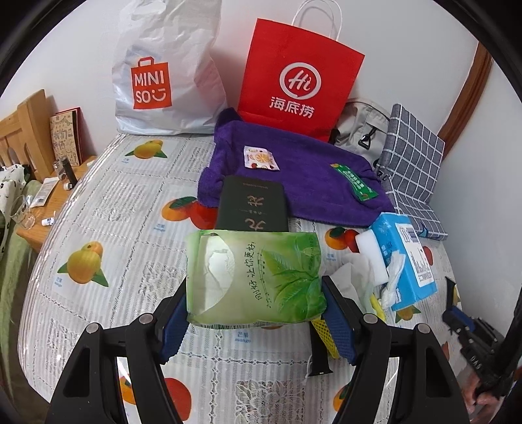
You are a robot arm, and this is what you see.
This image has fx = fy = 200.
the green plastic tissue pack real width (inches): 1.9
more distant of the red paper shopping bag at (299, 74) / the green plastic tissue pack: red paper shopping bag
